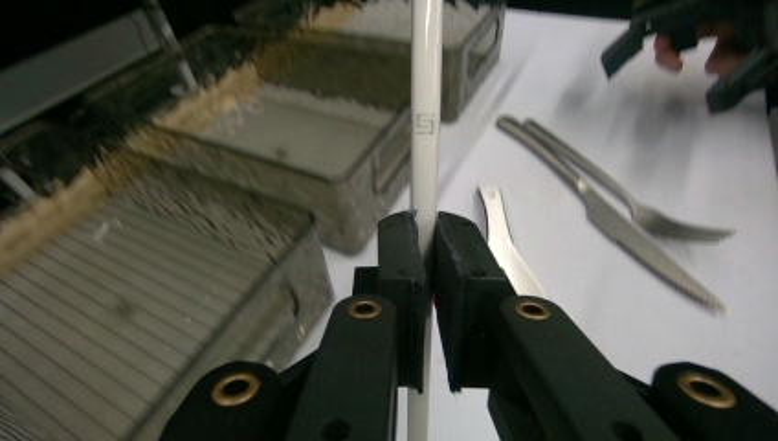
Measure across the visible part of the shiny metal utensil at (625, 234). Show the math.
Physical size ≈ 22.2 cm
Edge pixels: (497, 120), (709, 308)
Size in the image = sqrt((709 - 497)^2 + (308 - 120)^2) = 283 px
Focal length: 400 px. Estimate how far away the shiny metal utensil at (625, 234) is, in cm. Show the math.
Depth = focal length * physical size / size in the image = 400 * 22.2 / 283 = 31.4 cm
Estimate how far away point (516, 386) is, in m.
0.066
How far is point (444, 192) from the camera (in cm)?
33.0
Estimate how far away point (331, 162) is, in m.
0.365
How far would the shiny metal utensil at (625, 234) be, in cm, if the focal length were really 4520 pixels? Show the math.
Depth = focal length * physical size / size in the image = 4520 * 22.2 / 283 = 354.6 cm
